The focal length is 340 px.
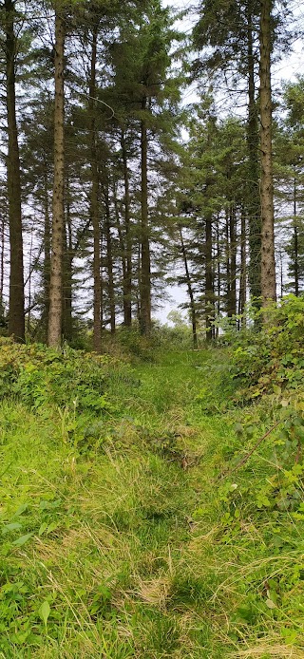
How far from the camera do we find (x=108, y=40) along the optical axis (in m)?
9.80

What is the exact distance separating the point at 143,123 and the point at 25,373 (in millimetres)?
11333

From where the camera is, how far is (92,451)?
3125 mm

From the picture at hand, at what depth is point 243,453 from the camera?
279 centimetres

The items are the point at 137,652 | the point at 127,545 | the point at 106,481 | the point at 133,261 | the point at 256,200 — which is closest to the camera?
the point at 137,652

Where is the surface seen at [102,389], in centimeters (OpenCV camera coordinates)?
(-71, 86, 489)

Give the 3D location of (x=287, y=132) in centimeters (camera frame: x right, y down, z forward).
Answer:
(607, -883, 1545)

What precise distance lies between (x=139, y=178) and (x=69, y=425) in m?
14.0

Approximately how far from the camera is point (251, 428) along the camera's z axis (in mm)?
2408

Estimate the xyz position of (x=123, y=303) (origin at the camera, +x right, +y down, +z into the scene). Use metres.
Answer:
(-1.47, -1.33, 17.55)

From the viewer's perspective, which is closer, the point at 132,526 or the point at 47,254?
the point at 132,526

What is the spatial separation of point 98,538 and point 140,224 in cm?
1149

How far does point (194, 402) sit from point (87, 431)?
2.12 metres

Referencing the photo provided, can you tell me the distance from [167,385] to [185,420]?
6.13 ft

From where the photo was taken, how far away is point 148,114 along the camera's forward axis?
11258 millimetres

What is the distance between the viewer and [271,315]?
482 centimetres

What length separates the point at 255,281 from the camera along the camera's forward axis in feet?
31.3

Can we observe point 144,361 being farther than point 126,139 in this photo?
No

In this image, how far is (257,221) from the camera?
8.91m

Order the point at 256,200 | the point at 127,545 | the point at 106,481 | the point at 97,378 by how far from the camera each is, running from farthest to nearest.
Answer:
1. the point at 256,200
2. the point at 97,378
3. the point at 106,481
4. the point at 127,545

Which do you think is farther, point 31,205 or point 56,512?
point 31,205

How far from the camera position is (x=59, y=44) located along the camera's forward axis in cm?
723

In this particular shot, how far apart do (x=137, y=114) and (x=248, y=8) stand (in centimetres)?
459
